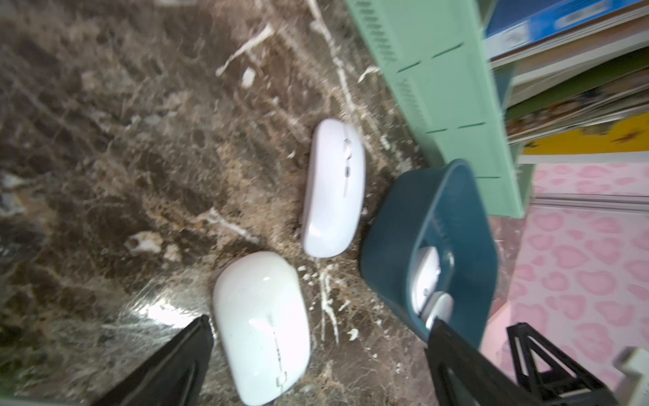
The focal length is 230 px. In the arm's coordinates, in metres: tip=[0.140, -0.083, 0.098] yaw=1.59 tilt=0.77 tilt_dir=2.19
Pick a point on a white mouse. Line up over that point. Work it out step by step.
White mouse: pixel (260, 312)
Going straight down, the gripper lands at: (254, 280)
Gap right in the image ≈ 0.003 m
Gap up in the image ≈ -0.018 m
Image right, in the arm's axes = (cos(yaw), sin(yaw)) = (cos(1.59), sin(1.59)) = (-0.019, 1.000)
Image up, in the arm's axes = (-sin(yaw), cos(yaw)) = (-1.000, -0.019)
Move = gap right · image right + gap up · image up = 0.003 · (-0.019, 1.000) + (-0.018) · (-1.000, -0.019) = (0.018, 0.003) m
New position = tip + move = (0.140, -0.083) + (0.018, 0.003) = (0.158, -0.080) m
Length of the move = √(0.018² + 0.003²) = 0.018 m
Lined up to begin with (within 0.02 m)? 0.018 < 0.02, so yes
